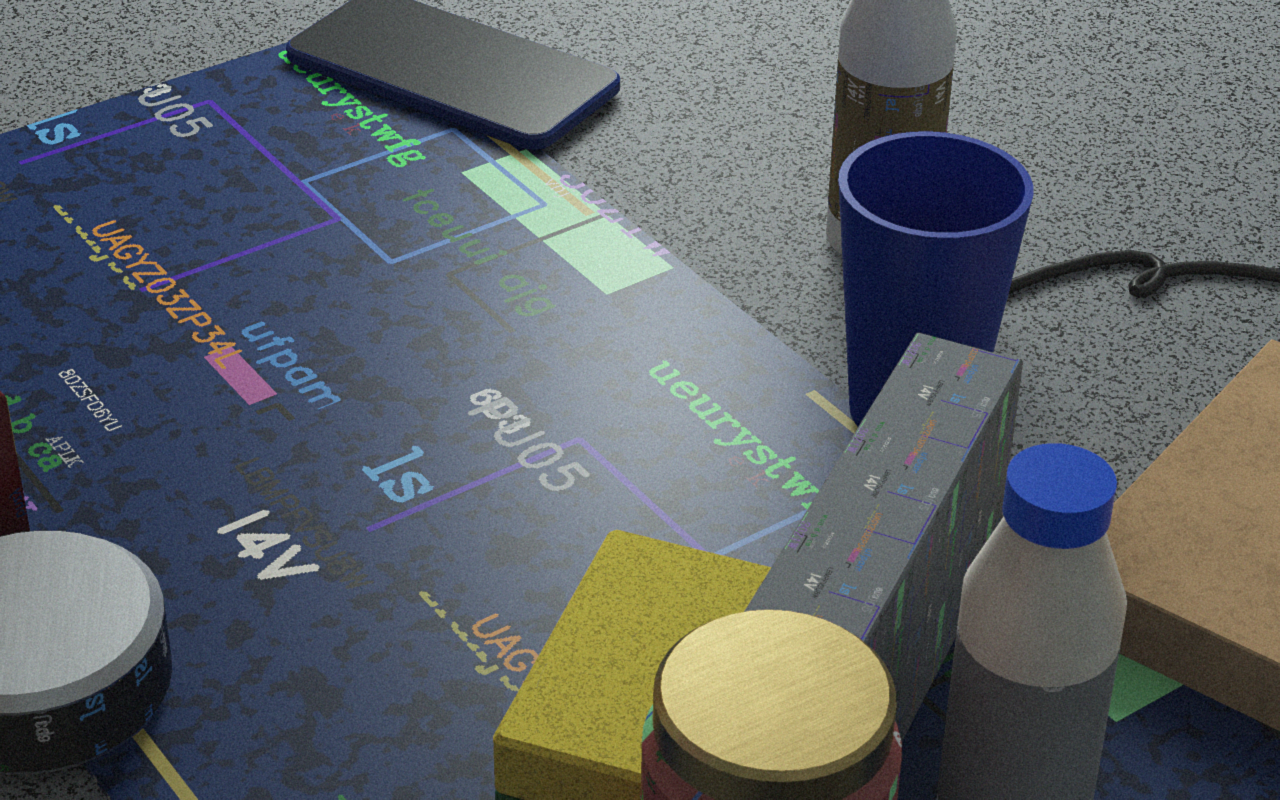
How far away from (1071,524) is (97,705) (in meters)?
0.31

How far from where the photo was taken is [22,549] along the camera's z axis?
832 millimetres

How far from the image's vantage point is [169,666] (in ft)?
2.71

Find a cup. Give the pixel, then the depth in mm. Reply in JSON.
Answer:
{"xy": [923, 265], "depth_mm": 874}

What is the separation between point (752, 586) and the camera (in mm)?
828

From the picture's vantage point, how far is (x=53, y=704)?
0.78 m

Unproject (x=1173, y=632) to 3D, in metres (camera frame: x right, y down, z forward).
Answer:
(0.174, 0.076, 0.829)

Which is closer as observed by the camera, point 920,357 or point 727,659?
point 727,659

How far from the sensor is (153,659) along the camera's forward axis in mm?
806

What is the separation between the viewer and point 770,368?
973 mm

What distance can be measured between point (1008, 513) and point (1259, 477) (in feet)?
0.70

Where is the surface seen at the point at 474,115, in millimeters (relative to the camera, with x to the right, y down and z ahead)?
(-72, -123, 1101)

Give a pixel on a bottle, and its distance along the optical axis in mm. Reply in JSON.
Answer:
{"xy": [1037, 637], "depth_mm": 708}

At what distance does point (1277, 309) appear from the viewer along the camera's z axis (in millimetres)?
1014

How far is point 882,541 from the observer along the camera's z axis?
0.76 meters

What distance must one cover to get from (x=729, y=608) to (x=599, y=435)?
13.8 centimetres

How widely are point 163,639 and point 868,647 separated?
25.7 cm

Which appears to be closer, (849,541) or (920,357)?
(849,541)

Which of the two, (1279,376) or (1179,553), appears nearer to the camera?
(1179,553)
